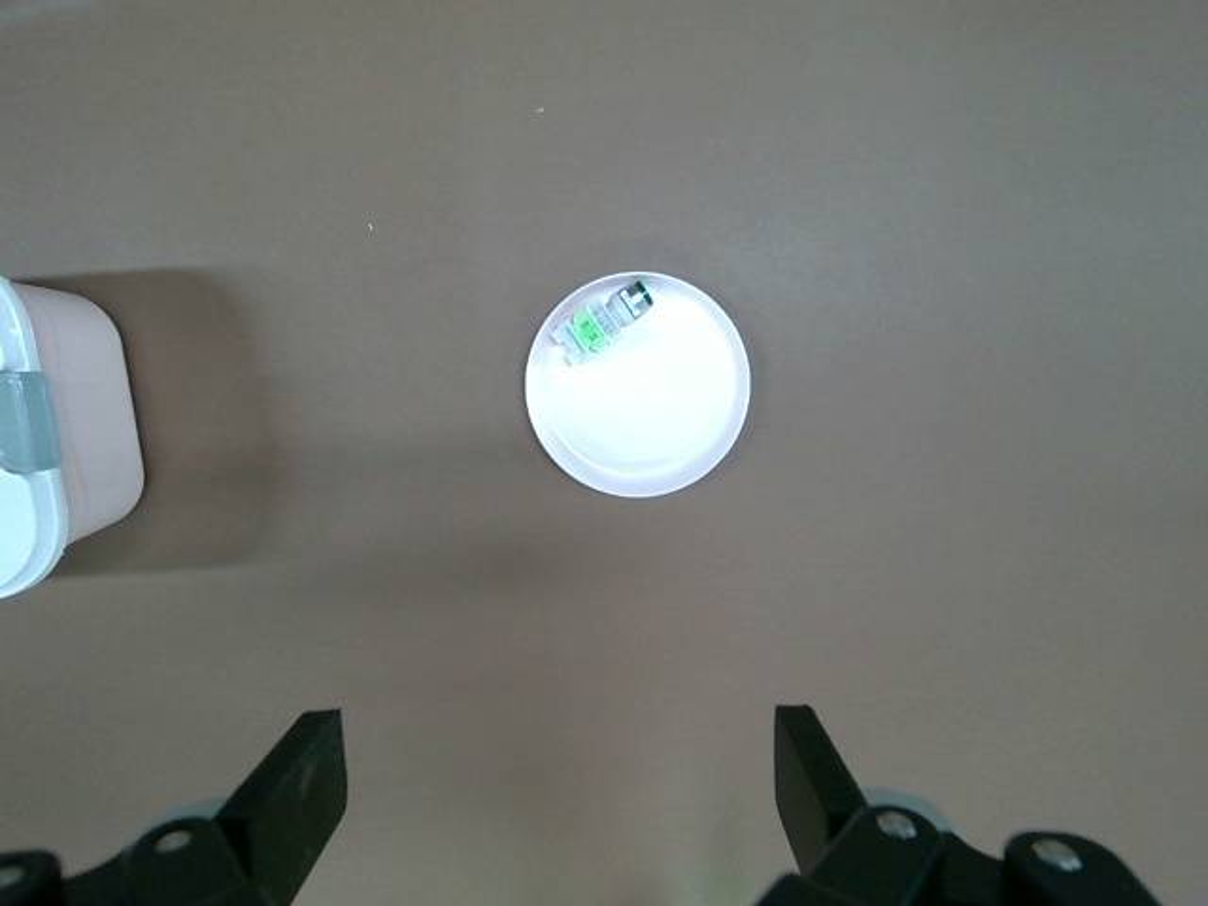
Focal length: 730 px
the green-and-silver component located at 604,321 observed depth ... 58.1cm.
distance from camera to the box located at 57,444 ... 48.5cm.
estimated width of the pink plate located at 652,425 ... 18.5cm.
the pink plate located at 652,425 z distance from camera ... 61.9cm.
